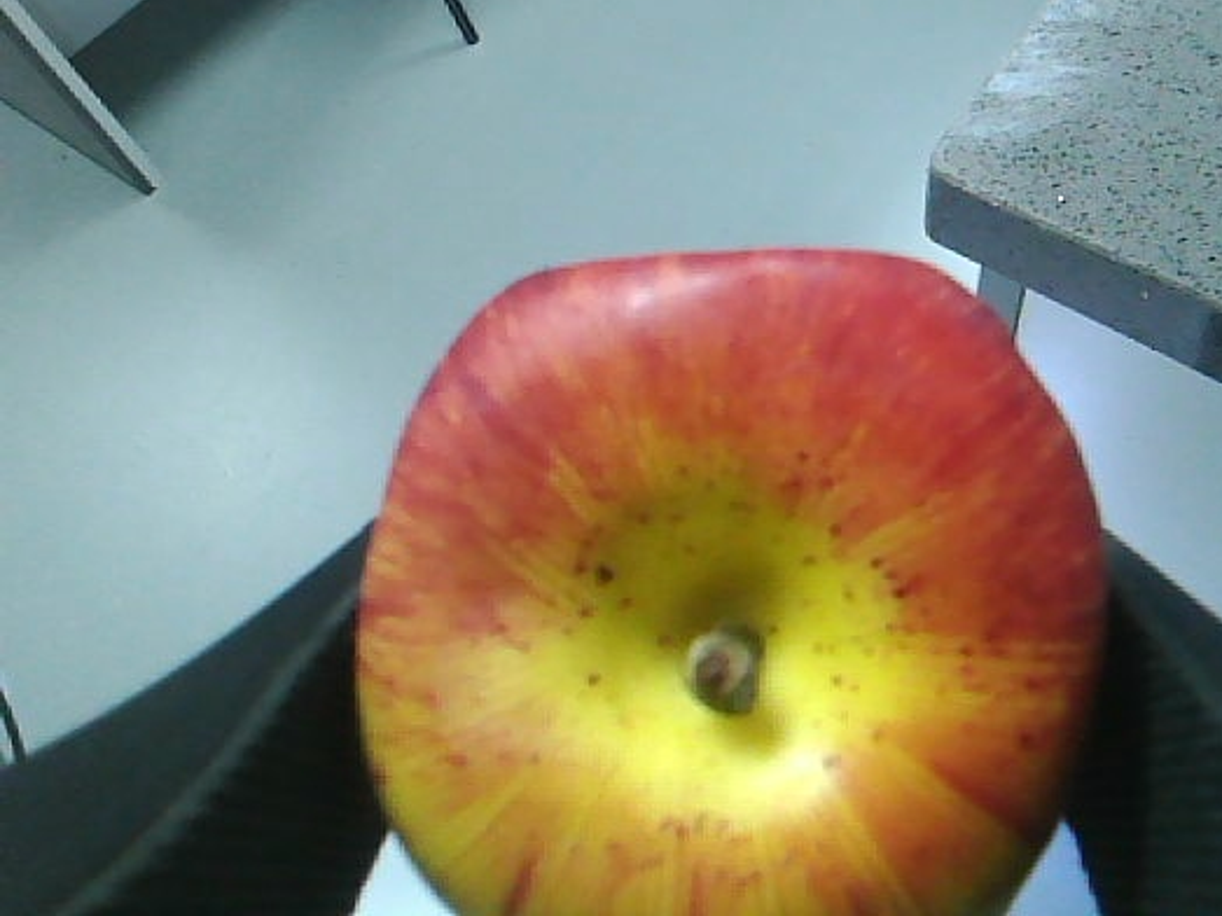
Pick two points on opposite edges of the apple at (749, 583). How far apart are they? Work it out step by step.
True size ≈ 6.0 cm
Edges: (363, 583), (1101, 583)
Size in pixels = 1101 - 363 = 738 px
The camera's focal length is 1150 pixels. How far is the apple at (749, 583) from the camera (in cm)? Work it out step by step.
Depth = focal length · true size / size in pixels = 1150 · 6.0 / 738 = 9.3 cm
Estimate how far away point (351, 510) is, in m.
1.285
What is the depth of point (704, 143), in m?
1.505
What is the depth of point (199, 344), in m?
1.417
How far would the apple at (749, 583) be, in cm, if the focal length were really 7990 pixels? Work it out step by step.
Depth = focal length · true size / size in pixels = 7990 · 6.0 / 738 = 65.0 cm
